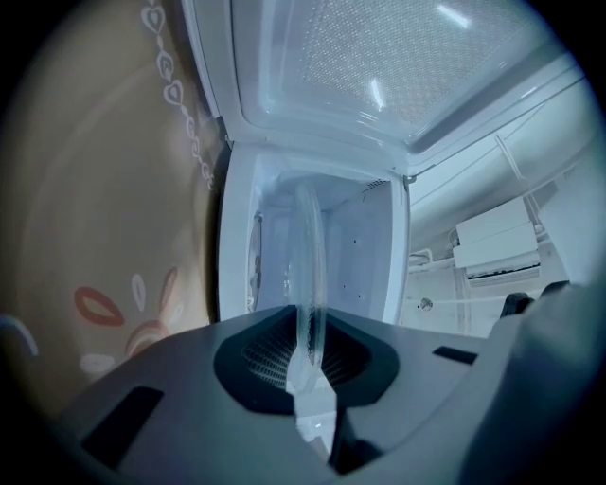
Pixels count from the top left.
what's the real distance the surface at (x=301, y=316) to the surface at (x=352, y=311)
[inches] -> Around 8.9 inches, point to point.
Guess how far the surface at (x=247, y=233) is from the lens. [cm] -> Close to 13.7 centimetres.
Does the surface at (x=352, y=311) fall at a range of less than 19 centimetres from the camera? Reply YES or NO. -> NO
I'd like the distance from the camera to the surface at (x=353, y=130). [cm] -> Looks like 11.0 centimetres.
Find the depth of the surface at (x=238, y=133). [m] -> Roughly 0.110 metres from the viewpoint.
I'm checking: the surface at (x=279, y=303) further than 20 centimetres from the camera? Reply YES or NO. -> YES
